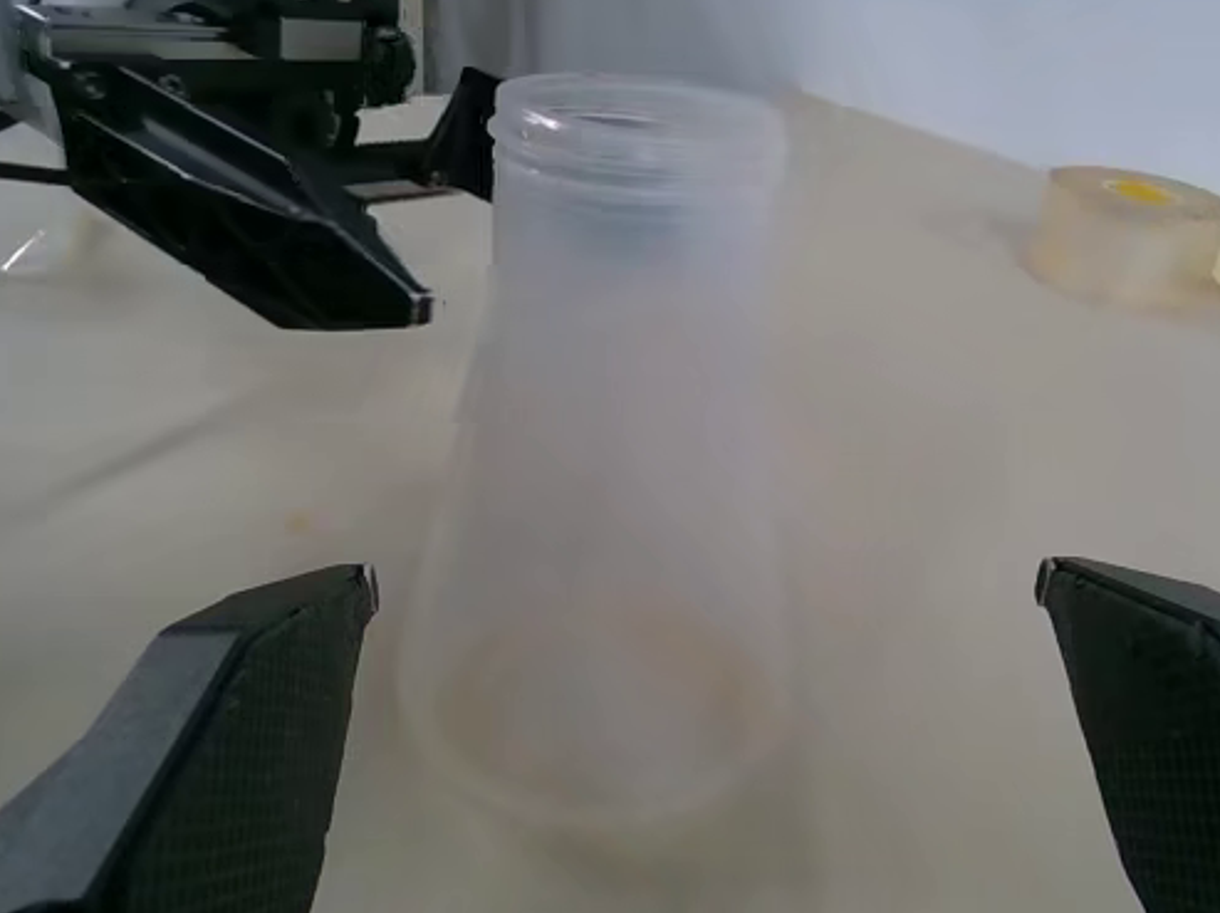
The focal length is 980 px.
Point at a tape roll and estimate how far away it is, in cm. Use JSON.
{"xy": [1129, 238], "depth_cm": 49.5}
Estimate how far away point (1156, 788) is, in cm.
8.0
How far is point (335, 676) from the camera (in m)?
0.09
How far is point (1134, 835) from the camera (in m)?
0.09
